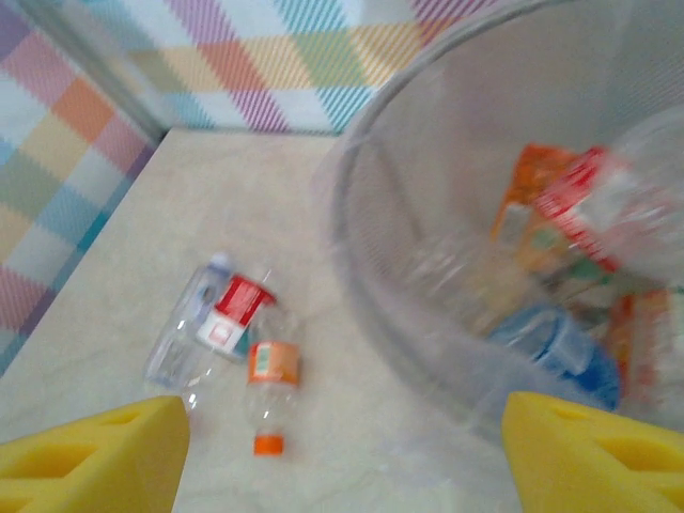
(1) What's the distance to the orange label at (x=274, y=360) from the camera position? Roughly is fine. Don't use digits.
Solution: forty-four centimetres
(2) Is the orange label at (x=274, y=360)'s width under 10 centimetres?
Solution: yes
